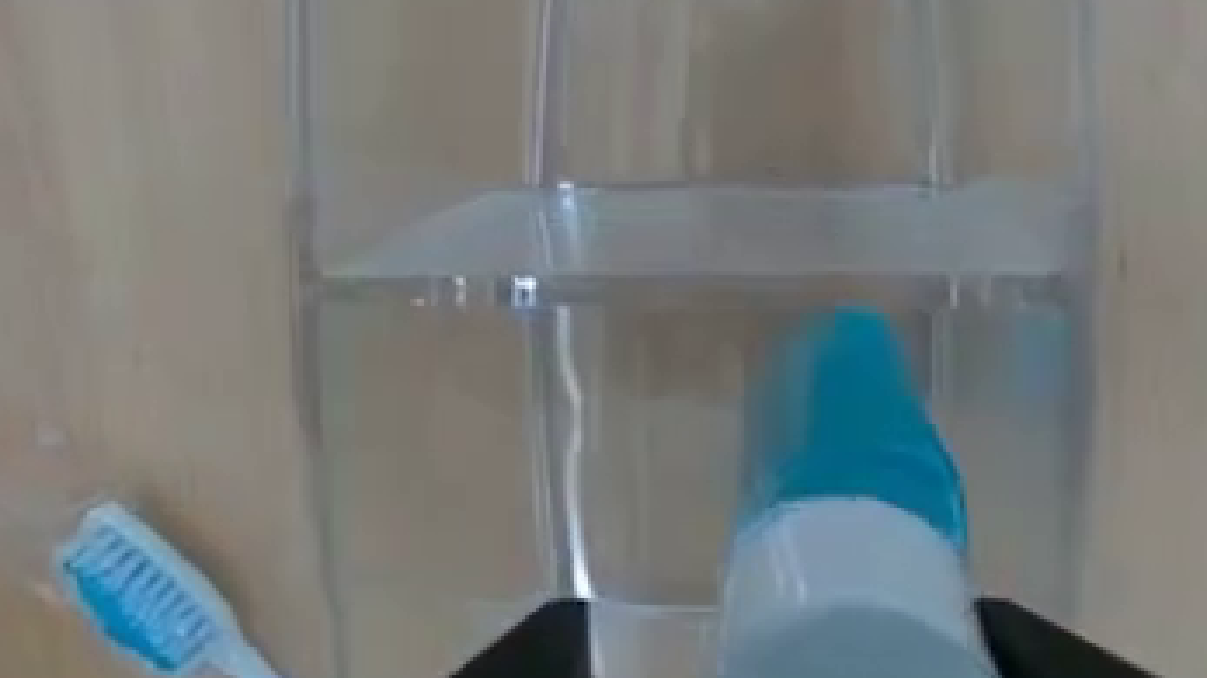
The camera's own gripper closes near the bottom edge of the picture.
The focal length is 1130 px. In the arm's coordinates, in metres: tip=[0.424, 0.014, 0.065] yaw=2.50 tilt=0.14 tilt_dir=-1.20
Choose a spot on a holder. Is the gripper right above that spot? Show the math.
Holder: pixel (690, 401)
Going straight down, the gripper lands at: (794, 649)
Offset right in the image ~ -0.019 m
Offset up in the image ~ 0.007 m
Image right, in the arm's axes = (cos(yaw), sin(yaw)) = (cos(2.50), sin(2.50)) = (-0.801, 0.598)
Image up, in the arm's axes = (-sin(yaw), cos(yaw)) = (-0.598, -0.801)
Move = offset right * image right + offset up * image up = -0.019 * (-0.801, 0.598) + 0.007 * (-0.598, -0.801) = (0.011, -0.017) m
New position = tip + move = (0.424, 0.014) + (0.011, -0.017) = (0.435, -0.003) m
Distance to move = sqrt(0.011**2 + (-0.017)**2) = 0.02025 m
Lined up (within 0.02 m)? 0.02025 >= 0.02, so no
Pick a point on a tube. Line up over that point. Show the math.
Tube: pixel (853, 585)
Going straight down, the gripper lands at: (794, 649)
Offset right in the image ~ 0.005 m
Offset up in the image ~ 0.015 m
Image right, in the arm's axes = (cos(yaw), sin(yaw)) = (cos(2.50), sin(2.50)) = (-0.801, 0.598)
Image up, in the arm's axes = (-sin(yaw), cos(yaw)) = (-0.598, -0.801)
Move = offset right * image right + offset up * image up = 0.005 * (-0.801, 0.598) + 0.015 * (-0.598, -0.801) = (-0.013, -0.009) m
New position = tip + move = (0.424, 0.014) + (-0.013, -0.009) = (0.411, 0.005) m
Distance to move = sqrt((-0.013)**2 + (-0.009)**2) = 0.016 m
Lined up before moving (within 0.02 m)? 0.016 < 0.02, so yes
